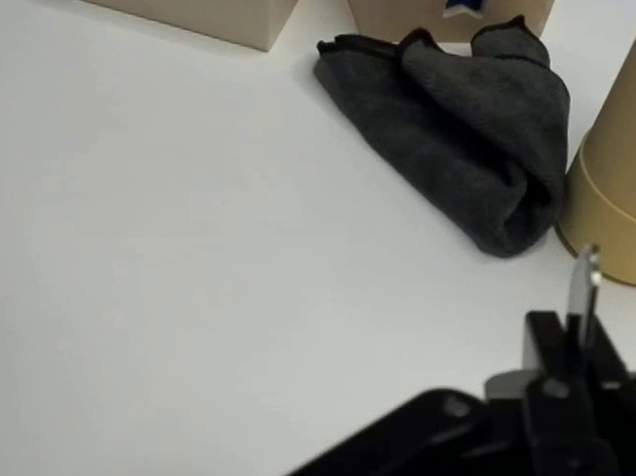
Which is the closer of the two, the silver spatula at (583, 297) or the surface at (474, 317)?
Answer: silver spatula at (583, 297)
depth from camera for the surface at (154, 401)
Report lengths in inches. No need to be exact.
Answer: 12
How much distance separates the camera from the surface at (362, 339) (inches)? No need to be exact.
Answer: 14
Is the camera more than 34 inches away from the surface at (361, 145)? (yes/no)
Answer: No.
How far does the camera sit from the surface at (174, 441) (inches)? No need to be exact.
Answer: 12
